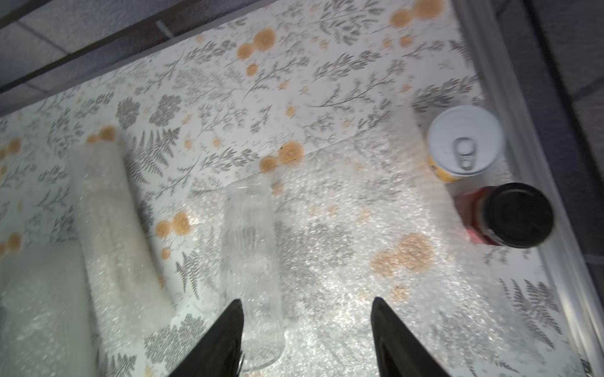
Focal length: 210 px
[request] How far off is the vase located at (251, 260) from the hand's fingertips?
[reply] Distance is 252 mm.
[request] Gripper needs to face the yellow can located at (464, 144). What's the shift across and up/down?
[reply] That's 173 mm right and 27 mm up.
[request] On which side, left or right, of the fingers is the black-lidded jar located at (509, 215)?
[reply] For the black-lidded jar located at (509, 215), it's right.
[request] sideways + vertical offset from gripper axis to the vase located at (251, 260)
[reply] It's 85 mm left and 150 mm down.
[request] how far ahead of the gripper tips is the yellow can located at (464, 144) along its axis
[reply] 167 mm or so.
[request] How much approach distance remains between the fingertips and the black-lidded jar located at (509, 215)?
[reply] 103 mm ahead.
